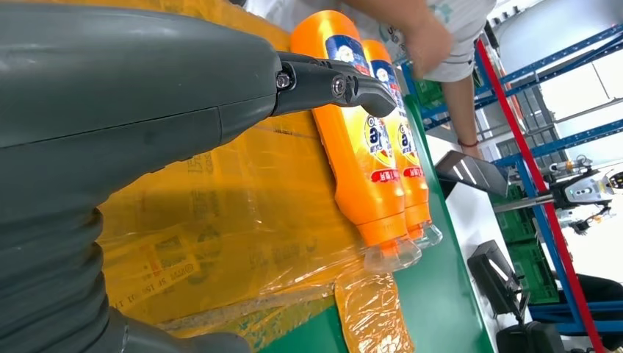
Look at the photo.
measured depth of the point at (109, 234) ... 7.1 inches.
